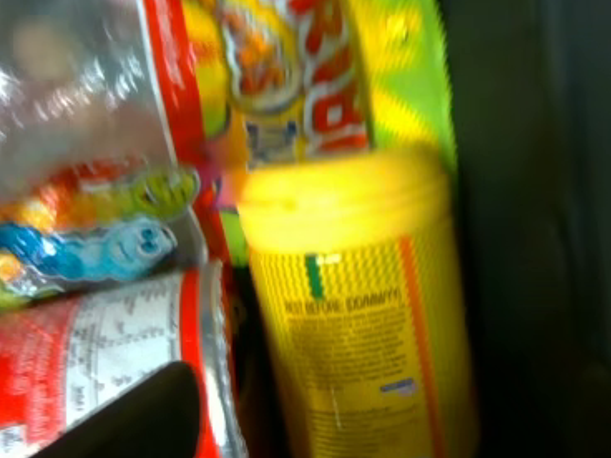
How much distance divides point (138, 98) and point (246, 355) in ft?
0.222

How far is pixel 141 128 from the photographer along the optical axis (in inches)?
5.38

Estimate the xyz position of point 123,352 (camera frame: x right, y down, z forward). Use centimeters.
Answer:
(-3.9, 2.7, 12.4)

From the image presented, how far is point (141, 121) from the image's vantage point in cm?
13.5

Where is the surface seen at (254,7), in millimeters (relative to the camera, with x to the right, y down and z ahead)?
(-12, -54, 132)

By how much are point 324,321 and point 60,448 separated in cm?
6.8

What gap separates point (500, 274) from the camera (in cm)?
14.4

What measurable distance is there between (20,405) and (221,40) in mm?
90

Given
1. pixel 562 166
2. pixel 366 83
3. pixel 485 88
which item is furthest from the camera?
pixel 366 83

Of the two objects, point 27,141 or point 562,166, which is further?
point 27,141

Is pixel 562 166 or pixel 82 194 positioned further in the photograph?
pixel 82 194

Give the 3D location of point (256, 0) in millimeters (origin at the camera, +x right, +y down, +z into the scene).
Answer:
(-12, -56, 132)

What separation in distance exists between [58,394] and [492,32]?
0.406ft

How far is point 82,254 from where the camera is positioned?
0.489 ft

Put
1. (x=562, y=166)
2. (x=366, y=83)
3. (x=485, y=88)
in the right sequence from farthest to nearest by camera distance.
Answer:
(x=366, y=83), (x=485, y=88), (x=562, y=166)

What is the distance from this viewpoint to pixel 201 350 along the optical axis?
0.124m

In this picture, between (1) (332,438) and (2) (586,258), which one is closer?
(2) (586,258)

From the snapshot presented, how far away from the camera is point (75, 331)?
0.132 m

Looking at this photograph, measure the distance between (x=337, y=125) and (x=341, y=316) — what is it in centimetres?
5.4

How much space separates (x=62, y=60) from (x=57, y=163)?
0.025 m

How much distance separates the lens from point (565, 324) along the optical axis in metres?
0.115

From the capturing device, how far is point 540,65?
10.4 cm

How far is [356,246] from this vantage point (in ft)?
0.404
